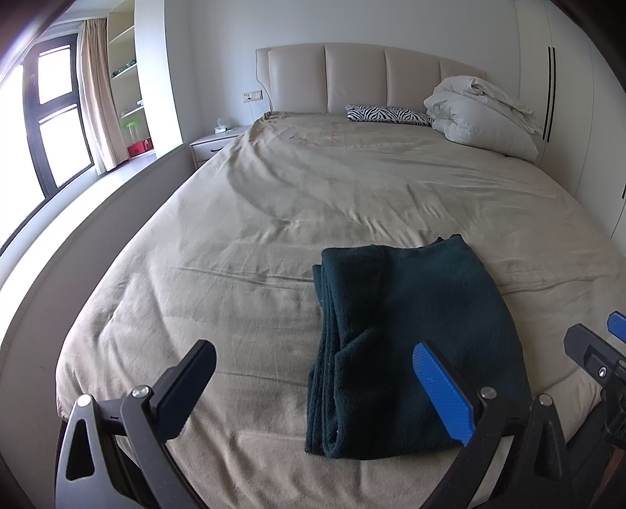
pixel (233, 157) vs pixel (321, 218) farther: pixel (233, 157)
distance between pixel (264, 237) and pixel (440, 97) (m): 1.445
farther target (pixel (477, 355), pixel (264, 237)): pixel (264, 237)
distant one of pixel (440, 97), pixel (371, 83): pixel (371, 83)
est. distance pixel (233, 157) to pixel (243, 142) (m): 0.265
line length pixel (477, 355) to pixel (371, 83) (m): 1.937
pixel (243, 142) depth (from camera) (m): 0.951
